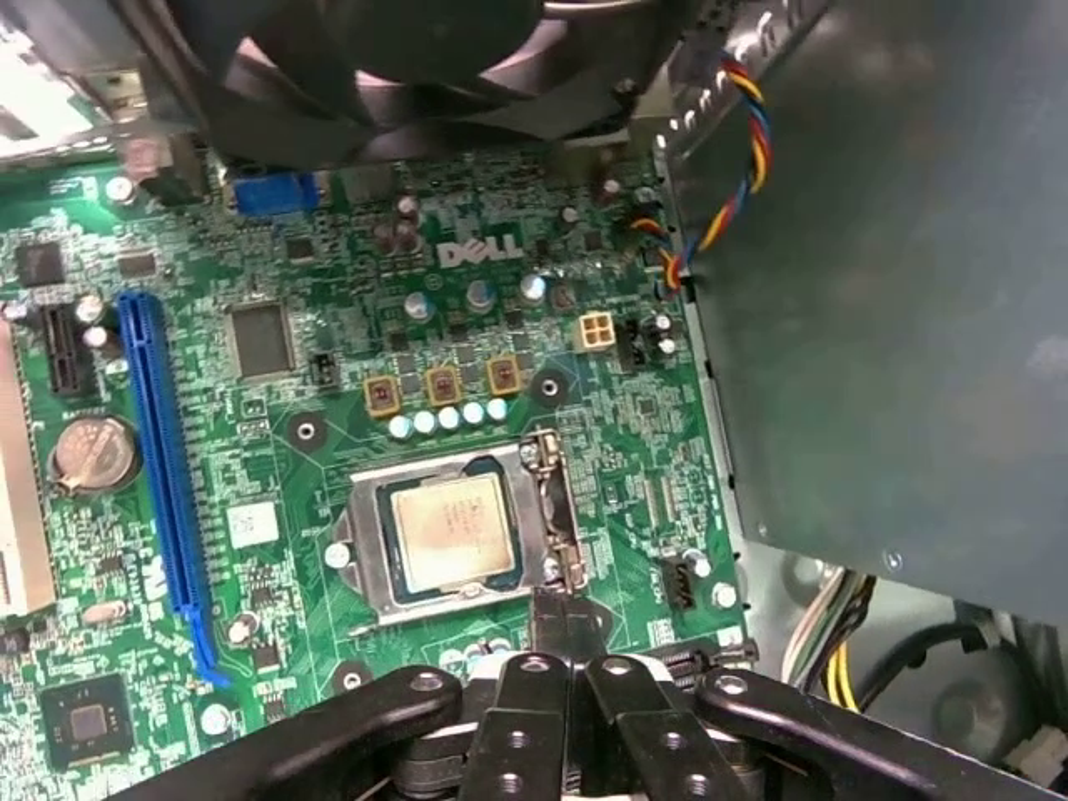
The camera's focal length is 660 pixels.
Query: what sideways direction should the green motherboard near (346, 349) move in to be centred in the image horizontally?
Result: Right
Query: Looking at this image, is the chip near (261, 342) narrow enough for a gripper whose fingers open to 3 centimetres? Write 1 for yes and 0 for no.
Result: 1
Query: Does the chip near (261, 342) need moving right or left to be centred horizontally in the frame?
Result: Right
